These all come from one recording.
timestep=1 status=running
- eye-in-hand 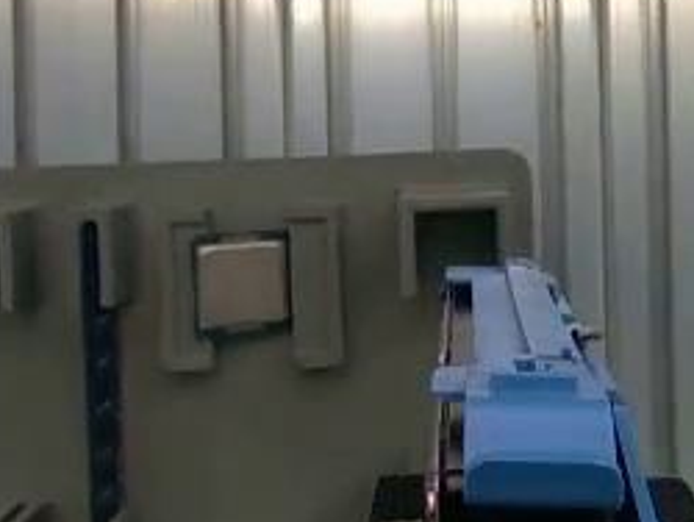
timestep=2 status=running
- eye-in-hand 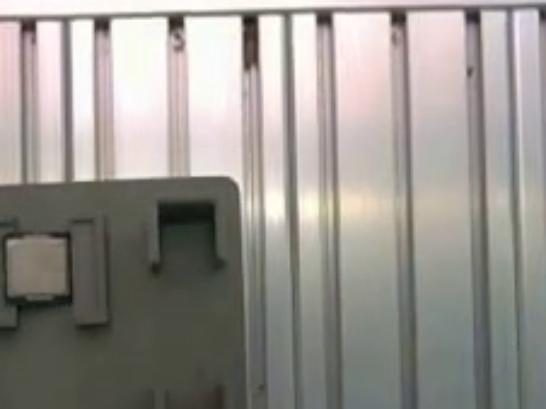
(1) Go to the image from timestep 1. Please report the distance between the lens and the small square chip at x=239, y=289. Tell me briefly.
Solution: Approximately 15.7 in.
